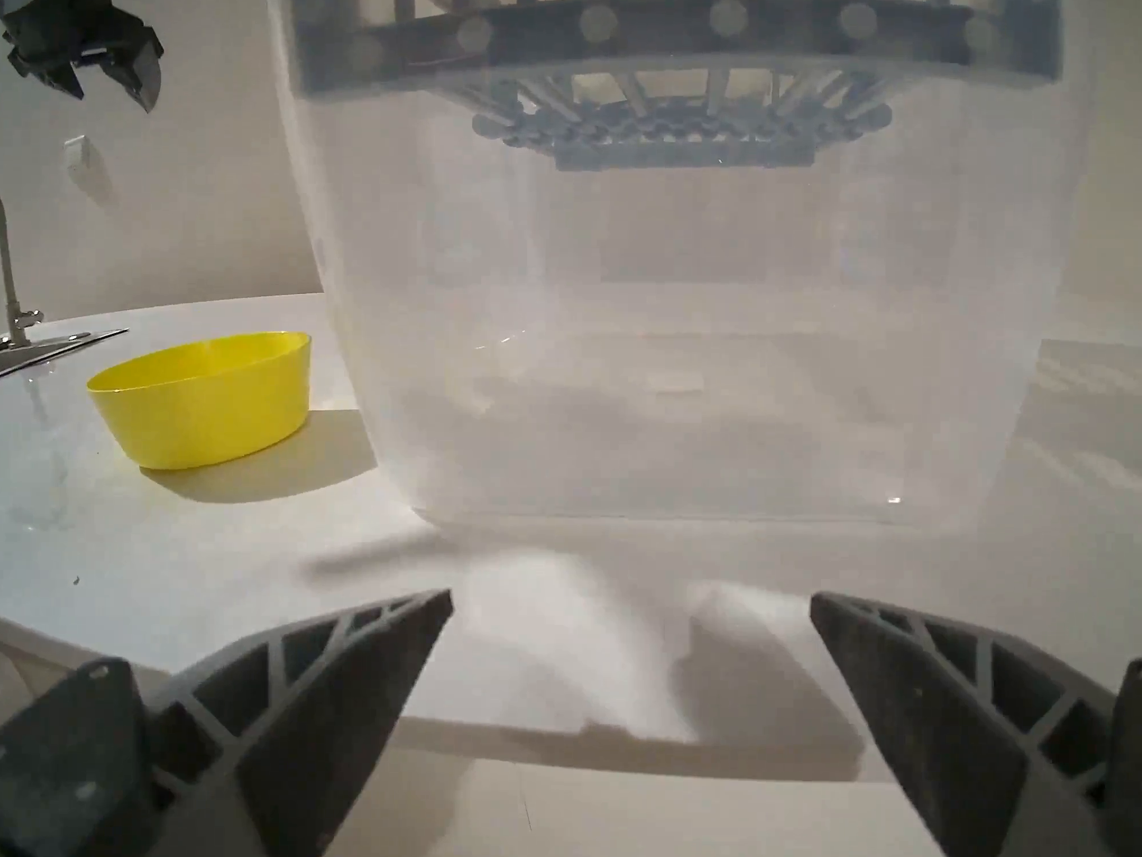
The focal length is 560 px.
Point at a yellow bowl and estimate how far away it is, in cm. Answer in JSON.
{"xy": [201, 400], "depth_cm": 23.3}
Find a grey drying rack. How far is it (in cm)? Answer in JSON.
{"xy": [674, 33], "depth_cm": 13.0}
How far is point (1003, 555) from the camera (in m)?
0.18
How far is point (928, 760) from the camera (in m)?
0.07
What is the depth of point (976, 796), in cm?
6.1
